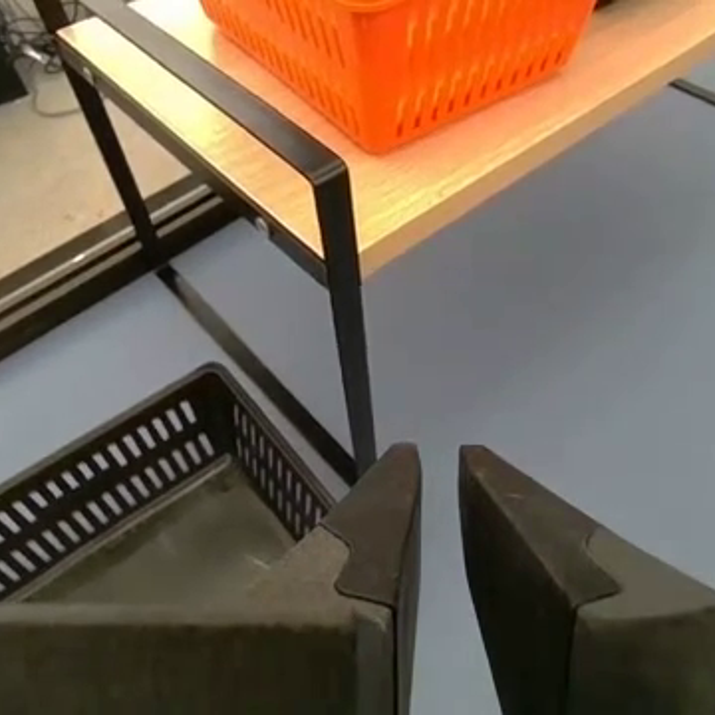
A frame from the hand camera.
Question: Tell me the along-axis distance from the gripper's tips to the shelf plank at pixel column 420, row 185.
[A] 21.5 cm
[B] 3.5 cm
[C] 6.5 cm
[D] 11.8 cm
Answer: [D]

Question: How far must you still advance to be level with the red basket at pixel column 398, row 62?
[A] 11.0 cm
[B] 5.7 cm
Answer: [A]

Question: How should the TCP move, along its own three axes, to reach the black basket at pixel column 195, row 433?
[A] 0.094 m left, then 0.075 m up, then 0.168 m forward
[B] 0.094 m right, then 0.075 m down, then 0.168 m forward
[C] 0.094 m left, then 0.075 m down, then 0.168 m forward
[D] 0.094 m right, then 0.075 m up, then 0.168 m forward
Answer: [C]

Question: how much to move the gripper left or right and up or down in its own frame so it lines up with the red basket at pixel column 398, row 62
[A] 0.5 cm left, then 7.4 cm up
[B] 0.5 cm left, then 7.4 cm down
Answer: [A]

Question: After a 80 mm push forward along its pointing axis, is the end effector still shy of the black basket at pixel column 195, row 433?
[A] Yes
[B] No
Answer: [A]

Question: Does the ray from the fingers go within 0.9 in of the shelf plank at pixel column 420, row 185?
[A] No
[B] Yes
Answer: [A]

